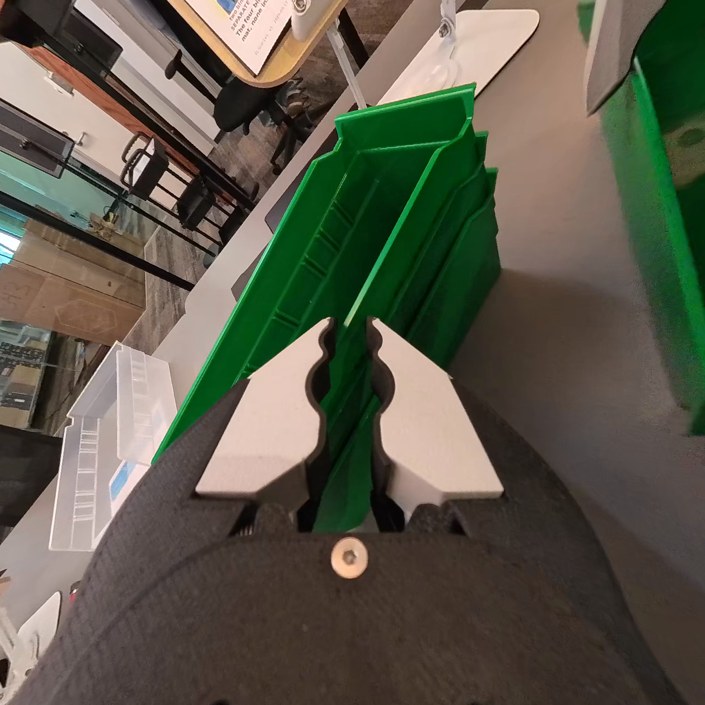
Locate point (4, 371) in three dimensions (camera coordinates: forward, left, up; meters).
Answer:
(3.964, 4.662, -0.248)

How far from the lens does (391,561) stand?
49mm

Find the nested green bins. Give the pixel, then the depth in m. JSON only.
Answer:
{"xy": [381, 228], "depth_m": 0.259}

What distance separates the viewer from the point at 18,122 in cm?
151.3

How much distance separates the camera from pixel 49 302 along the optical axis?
2.51 m

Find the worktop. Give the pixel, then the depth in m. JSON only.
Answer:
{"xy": [553, 362], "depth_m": 0.220}

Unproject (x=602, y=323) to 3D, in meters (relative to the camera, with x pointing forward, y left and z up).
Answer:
(0.209, -0.177, 0.020)

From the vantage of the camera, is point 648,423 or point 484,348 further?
point 484,348

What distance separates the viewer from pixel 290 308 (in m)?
0.23

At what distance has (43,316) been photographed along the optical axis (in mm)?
2560

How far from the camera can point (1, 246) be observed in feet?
11.04

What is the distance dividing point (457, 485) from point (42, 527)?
120.1 cm

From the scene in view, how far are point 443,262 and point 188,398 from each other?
194 mm

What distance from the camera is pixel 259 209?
0.59 meters

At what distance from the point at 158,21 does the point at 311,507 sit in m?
2.50

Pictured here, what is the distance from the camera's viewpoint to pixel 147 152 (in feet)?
4.91

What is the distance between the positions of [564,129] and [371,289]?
11.17 inches

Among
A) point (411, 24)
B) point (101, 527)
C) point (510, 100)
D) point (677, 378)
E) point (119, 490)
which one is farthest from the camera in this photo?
point (119, 490)

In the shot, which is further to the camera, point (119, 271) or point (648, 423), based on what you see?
point (119, 271)
